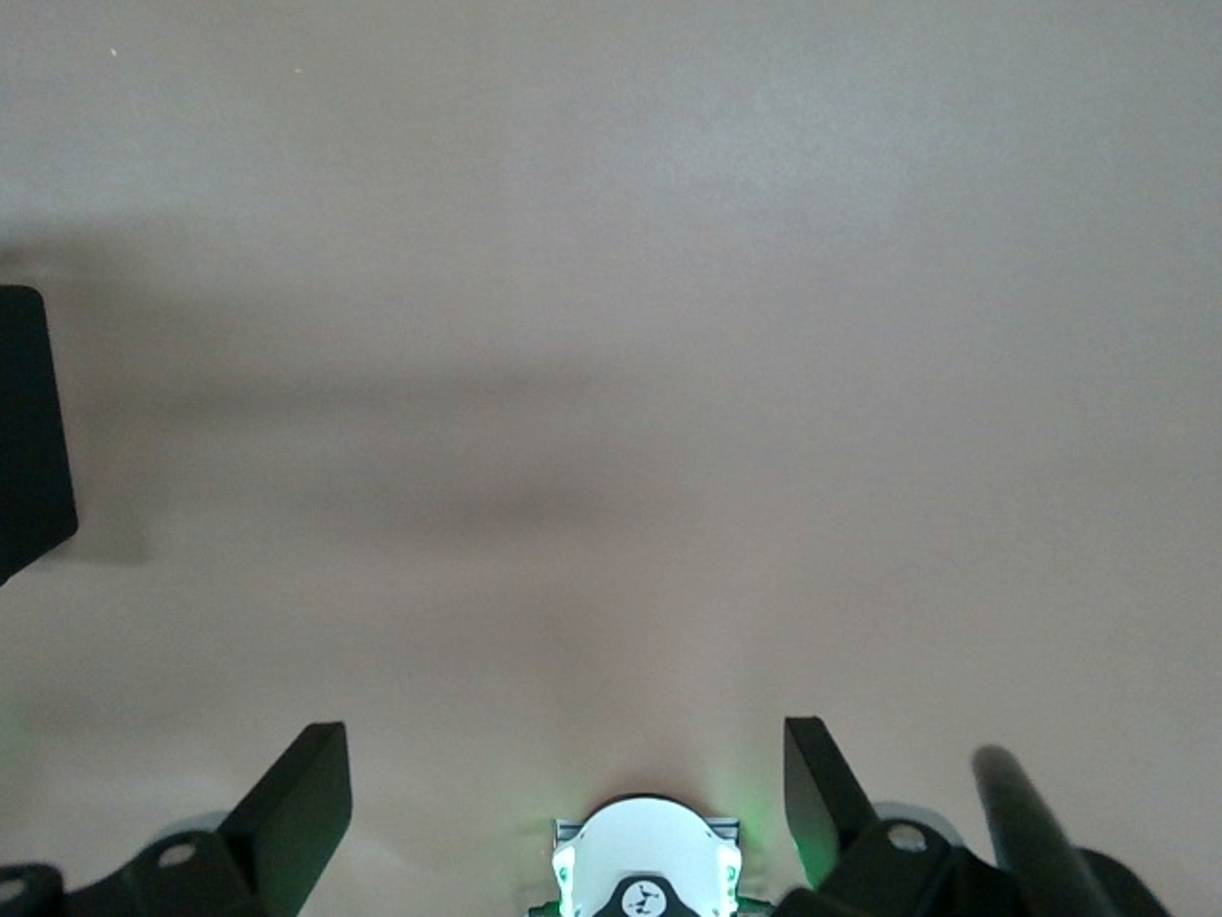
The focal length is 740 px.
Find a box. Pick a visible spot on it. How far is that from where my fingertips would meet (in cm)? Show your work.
Where the fingertips would meet: pixel (567, 730), depth ≈ 16.4 cm
Box: pixel (21, 432), depth ≈ 59.9 cm
Ahead = object depth − fingertip depth = 59.9 − 16.4 = 43.5 cm
Right of the fingertips ≈ -47.5 cm
Down from the fingertips ≈ -8.3 cm
Distance = √(ahead² + right² + down²) = √(43.5² + (-47.5)² + (-8.3)²) = 64.9 cm
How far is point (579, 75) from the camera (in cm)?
55.8
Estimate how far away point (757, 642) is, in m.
0.685
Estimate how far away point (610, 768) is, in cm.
73.2
